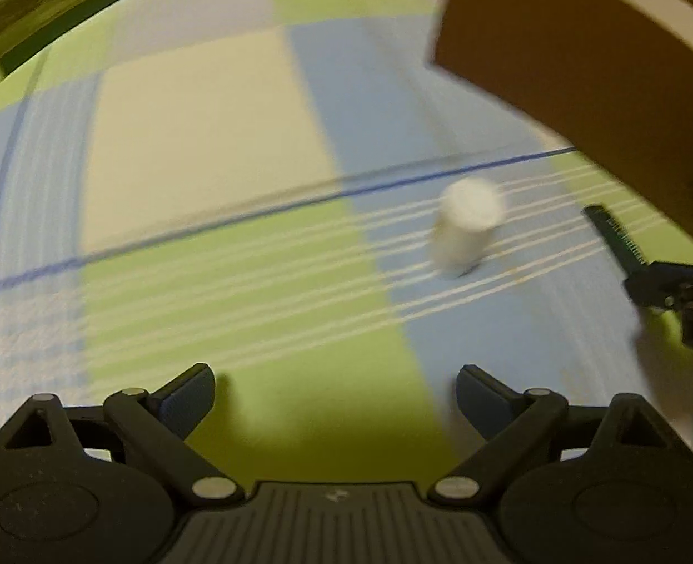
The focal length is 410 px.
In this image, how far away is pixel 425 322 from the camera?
0.636ft

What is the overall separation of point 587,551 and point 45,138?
1.085 ft

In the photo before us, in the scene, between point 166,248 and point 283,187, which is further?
point 283,187

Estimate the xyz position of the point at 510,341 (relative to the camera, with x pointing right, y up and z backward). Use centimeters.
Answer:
(8.1, -3.0, -19.3)

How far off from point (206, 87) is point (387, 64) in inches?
5.14

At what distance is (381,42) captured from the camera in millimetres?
284

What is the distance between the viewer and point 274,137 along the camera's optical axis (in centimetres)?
23.3

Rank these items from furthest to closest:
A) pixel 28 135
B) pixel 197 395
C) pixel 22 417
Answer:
pixel 28 135 → pixel 197 395 → pixel 22 417

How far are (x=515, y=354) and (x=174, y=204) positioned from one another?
0.193 meters

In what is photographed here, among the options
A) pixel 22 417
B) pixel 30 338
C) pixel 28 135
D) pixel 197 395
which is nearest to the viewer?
pixel 22 417

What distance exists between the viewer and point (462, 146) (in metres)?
0.244

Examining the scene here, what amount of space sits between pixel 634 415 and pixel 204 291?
0.178 metres

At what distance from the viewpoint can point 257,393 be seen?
6.78 inches

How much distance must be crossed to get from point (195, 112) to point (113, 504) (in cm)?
24.3

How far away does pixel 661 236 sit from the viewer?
234 millimetres

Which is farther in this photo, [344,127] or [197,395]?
[344,127]

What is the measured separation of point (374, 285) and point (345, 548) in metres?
0.155

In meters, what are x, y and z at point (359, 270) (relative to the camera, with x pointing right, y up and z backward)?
(0.006, 0.006, -0.202)

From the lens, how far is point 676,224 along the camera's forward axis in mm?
239

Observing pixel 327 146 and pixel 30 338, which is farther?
pixel 327 146

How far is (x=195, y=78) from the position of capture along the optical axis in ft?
0.827

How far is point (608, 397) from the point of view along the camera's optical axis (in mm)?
183

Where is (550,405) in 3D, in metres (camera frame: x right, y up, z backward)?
(0.049, -0.030, -0.088)
